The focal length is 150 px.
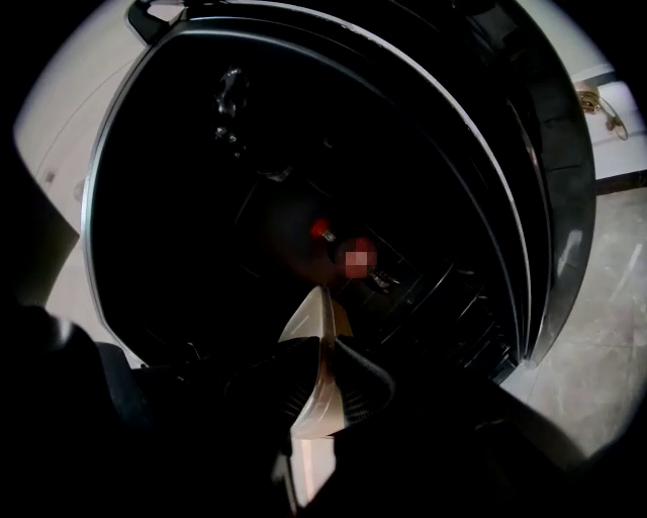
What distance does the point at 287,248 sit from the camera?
0.420 meters

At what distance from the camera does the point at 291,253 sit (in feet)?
1.394
